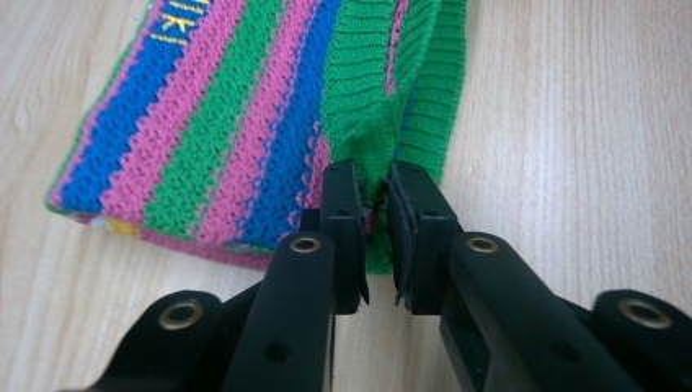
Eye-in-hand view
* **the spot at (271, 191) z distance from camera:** 4.2 in.
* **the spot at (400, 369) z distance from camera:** 4.2 in.
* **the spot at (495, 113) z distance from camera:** 5.1 in.
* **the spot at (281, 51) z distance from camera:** 5.2 in.
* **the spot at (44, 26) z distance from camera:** 7.6 in.
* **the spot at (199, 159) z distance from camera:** 4.4 in.
